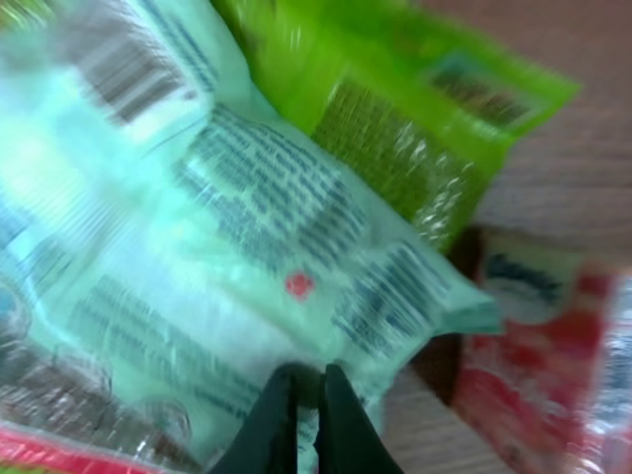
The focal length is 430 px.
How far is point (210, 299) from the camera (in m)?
0.105
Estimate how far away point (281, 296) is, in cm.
10.5
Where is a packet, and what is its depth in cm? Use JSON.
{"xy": [556, 382], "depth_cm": 12.0}
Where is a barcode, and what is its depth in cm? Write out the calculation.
Position in the image: (132, 77)
Opposite edges: (86, 82), (148, 33)
Apparent size = √((148 - 86)² + (82 - 33)²) = 79 px
Real size ≈ 1.8 cm
Depth = focal length · real size / apparent size = 430 · 1.8 / 79 = 9.8 cm
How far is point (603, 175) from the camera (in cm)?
16.6
